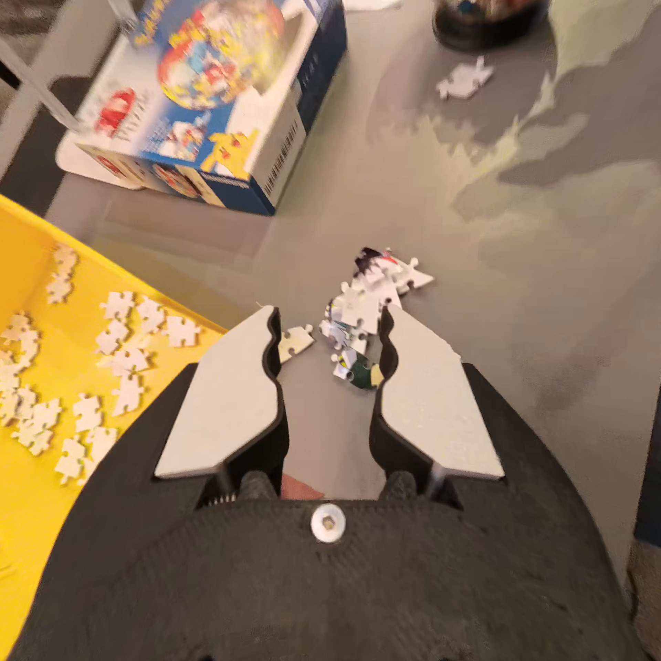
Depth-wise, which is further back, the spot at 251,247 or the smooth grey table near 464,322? the spot at 251,247
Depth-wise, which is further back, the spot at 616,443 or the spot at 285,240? the spot at 285,240
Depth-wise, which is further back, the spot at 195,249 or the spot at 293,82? the spot at 195,249
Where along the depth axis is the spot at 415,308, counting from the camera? about 20.3 cm
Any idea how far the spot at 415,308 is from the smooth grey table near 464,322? about 3.4 cm
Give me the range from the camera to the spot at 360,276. about 21.1 cm
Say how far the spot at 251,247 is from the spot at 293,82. about 13.0 cm
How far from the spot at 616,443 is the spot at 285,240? about 26.2 cm
